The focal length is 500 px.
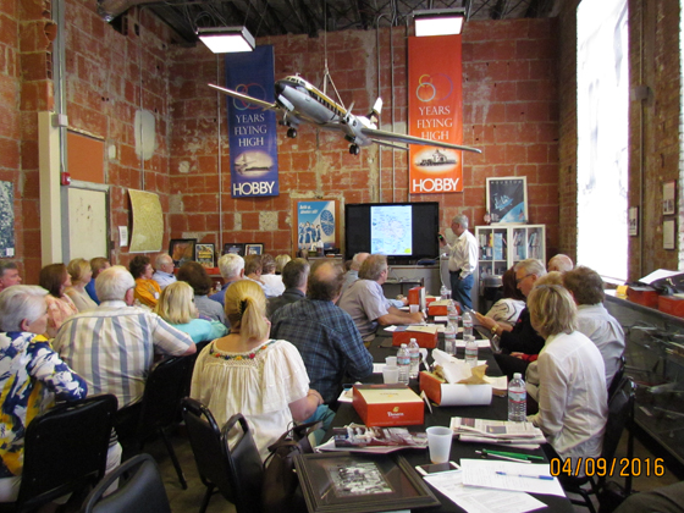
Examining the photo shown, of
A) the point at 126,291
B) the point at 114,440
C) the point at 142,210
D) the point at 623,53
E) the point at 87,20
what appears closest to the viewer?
the point at 114,440

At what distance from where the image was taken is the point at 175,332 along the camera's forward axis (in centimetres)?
302

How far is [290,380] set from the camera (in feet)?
7.20

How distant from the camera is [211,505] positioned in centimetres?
294

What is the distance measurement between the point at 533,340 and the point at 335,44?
6.84 metres

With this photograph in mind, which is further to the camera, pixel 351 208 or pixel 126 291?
pixel 351 208

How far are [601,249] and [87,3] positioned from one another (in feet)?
24.7

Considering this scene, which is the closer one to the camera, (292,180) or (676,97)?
(676,97)

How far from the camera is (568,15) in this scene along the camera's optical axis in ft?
25.1

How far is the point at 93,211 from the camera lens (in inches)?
263

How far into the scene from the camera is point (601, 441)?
2.30 metres

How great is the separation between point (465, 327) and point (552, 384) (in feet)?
4.46

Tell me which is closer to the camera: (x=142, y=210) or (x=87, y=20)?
(x=87, y=20)

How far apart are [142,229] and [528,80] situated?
6.76m

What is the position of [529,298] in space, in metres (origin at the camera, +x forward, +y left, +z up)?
(2.59, -0.96, -0.22)

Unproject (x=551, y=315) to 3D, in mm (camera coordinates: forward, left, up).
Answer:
(2402, -991, -281)

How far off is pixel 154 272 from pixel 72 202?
1.43 meters

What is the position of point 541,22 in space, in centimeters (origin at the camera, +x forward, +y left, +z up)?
(827, -326, 382)

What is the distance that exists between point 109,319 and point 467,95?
24.1ft

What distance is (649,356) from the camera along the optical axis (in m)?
3.80

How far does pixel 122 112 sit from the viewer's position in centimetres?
761

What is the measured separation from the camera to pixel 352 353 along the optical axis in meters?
2.68

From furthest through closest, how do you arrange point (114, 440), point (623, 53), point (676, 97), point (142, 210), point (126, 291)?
point (142, 210), point (623, 53), point (676, 97), point (126, 291), point (114, 440)
